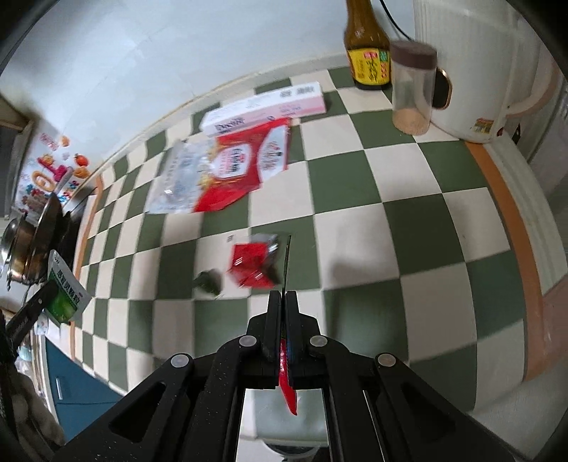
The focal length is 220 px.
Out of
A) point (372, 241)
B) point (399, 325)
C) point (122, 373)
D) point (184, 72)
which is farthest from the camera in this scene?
point (184, 72)

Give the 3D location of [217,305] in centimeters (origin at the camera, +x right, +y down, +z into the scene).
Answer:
(-7.1, 6.9, 22.1)

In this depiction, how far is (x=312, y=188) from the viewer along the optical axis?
235 millimetres

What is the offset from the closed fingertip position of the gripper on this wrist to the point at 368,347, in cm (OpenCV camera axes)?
(7.2, 5.4, 3.2)

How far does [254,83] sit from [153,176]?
0.889ft

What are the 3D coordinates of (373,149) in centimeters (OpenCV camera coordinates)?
(10.8, -11.0, 22.9)

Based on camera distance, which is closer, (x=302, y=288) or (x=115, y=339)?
(x=302, y=288)

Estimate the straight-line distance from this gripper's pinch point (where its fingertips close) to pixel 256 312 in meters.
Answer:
0.086

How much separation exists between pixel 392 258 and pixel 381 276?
0.020 meters

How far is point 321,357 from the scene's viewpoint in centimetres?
7.1

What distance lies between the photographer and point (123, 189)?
0.409 meters

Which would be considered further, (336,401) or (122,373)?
(122,373)

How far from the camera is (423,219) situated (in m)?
0.183

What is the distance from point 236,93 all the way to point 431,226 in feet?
1.334

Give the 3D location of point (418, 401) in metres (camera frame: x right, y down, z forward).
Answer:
(0.044, 0.052, 0.046)

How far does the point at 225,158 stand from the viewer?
0.969 ft

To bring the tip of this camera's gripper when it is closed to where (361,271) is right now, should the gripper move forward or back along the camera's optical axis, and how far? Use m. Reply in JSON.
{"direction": "forward", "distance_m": 0.058}

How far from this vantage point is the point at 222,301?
0.221 m

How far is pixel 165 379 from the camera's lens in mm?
54

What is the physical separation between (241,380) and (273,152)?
0.263m

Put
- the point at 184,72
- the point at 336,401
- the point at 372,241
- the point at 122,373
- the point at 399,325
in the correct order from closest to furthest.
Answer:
the point at 336,401
the point at 399,325
the point at 372,241
the point at 122,373
the point at 184,72

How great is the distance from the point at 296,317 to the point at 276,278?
0.386 feet

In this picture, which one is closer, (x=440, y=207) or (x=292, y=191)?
(x=440, y=207)

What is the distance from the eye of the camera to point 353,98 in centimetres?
27.2

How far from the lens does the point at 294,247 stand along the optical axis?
0.710 ft

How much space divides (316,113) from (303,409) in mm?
359

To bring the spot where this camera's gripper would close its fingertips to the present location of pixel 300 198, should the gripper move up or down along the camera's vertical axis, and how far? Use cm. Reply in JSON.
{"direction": "up", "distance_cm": 8.3}
